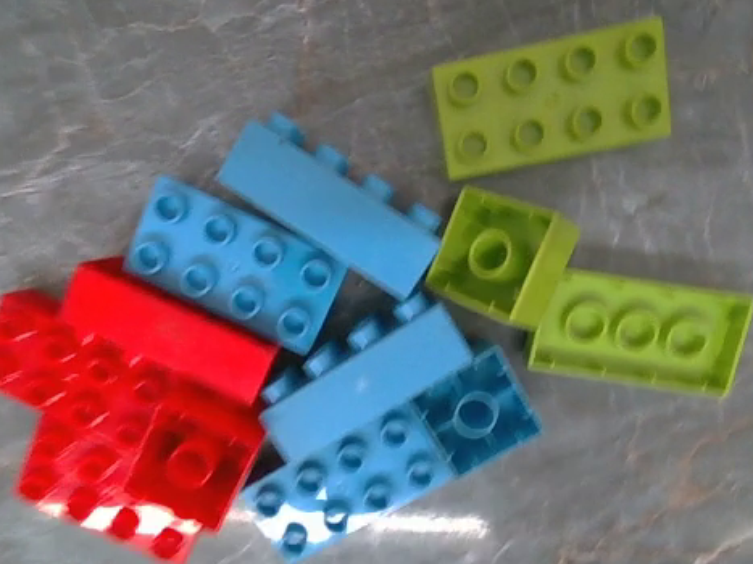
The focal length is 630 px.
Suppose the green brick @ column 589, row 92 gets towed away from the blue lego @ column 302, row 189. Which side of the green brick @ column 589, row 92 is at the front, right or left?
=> right
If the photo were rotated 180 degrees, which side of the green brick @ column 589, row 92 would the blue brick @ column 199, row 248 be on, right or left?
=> right
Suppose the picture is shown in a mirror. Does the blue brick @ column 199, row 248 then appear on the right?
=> yes
